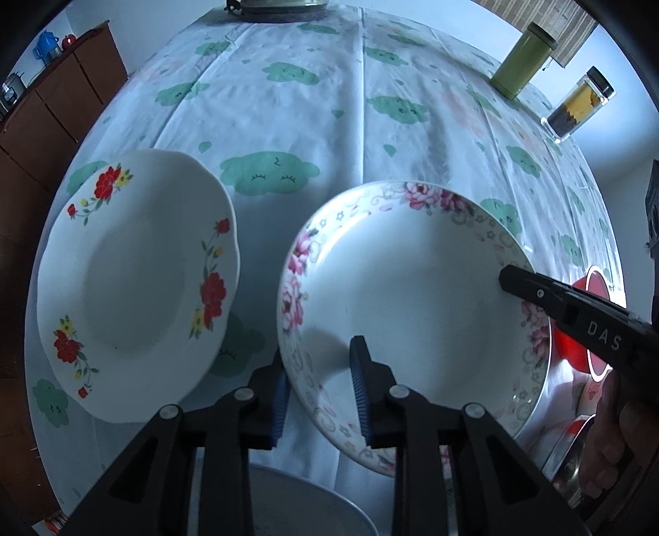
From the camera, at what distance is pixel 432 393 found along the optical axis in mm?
131

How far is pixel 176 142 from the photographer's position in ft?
0.531

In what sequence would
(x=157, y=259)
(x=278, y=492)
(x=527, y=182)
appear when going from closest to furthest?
1. (x=278, y=492)
2. (x=157, y=259)
3. (x=527, y=182)

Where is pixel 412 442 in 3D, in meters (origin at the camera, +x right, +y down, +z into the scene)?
(0.024, 0.043, 0.055)

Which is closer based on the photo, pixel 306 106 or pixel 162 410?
pixel 162 410

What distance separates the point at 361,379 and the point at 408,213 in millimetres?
106

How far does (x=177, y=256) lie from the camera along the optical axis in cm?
13.9

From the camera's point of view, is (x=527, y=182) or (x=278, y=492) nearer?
(x=278, y=492)

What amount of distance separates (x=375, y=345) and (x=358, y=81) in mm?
257

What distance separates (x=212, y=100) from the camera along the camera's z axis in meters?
0.176

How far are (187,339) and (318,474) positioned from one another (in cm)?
11.3

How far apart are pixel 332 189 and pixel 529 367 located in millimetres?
182

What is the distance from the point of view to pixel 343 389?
118 mm

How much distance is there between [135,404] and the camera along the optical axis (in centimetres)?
9.9

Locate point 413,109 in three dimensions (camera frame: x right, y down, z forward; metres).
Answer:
(0.093, -0.177, 0.202)

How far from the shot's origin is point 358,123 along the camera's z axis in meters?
0.186

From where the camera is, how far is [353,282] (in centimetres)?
14.0
